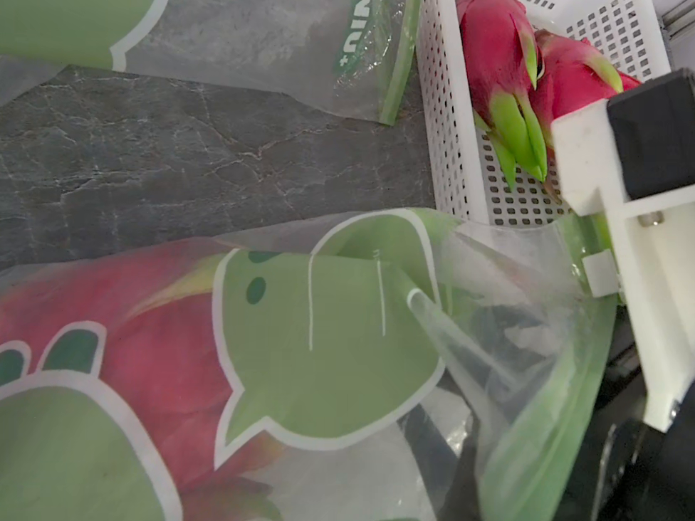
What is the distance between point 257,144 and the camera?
354 mm

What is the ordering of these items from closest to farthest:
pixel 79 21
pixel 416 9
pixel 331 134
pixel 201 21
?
pixel 79 21, pixel 201 21, pixel 416 9, pixel 331 134

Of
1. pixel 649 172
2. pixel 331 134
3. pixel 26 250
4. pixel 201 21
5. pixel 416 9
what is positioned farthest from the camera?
pixel 331 134

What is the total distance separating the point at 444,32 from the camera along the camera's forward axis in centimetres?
30.0

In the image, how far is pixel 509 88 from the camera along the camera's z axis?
0.320 meters

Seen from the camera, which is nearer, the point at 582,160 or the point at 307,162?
the point at 582,160

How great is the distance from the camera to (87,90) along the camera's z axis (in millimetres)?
326

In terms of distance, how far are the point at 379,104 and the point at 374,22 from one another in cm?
6.2

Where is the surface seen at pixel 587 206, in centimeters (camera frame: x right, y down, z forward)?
(6.8, -1.4, 12.5)

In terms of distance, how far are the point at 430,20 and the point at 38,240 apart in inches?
10.19

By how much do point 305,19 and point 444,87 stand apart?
0.320 ft

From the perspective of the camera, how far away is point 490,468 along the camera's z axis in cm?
8.8

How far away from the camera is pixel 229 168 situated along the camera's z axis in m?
0.345

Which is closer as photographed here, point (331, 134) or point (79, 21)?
point (79, 21)

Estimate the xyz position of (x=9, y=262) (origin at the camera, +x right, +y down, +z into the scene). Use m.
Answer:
(-0.164, -0.002, 0.302)

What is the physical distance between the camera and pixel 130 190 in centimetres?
32.4

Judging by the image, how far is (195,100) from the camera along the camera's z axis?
34.5cm

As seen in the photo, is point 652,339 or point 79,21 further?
point 79,21

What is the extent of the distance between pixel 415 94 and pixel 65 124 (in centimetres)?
23.6

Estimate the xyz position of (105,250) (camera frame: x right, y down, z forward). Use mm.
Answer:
(-128, -8, 316)

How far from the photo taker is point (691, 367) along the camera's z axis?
0.115 m

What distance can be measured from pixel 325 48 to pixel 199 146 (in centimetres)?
10.1

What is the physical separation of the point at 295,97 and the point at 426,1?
11.4 cm
